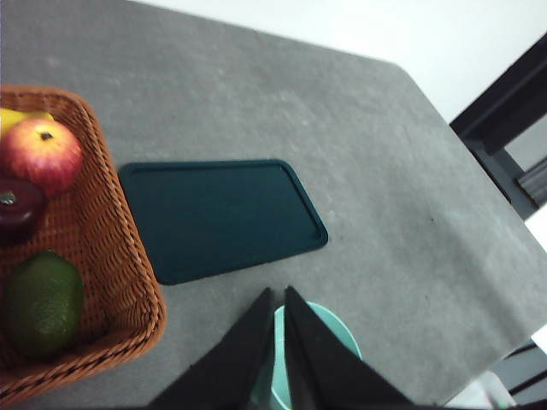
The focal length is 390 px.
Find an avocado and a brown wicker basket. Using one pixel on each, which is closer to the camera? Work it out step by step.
Avocado: pixel (42, 301), depth ≈ 29.3 cm
Brown wicker basket: pixel (129, 283), depth ≈ 34.4 cm
Comparison: 29.3 < 34.4
Answer: avocado
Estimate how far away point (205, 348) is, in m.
0.39
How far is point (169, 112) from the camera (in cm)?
56.0
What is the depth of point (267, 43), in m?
0.82
